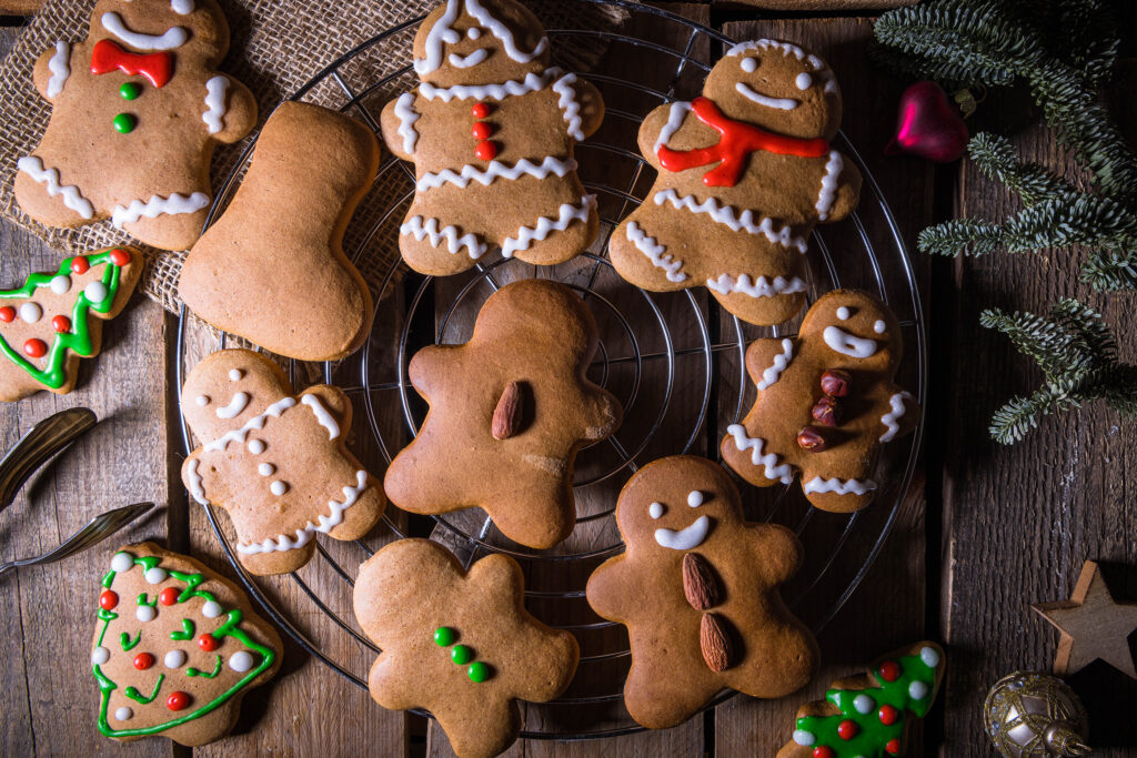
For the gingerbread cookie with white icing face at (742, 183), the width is 8.7 centimetres.
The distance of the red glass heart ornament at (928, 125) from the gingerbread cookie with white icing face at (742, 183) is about 8.4 centimetres.
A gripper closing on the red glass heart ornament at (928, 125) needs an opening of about 3.4 centimetres.
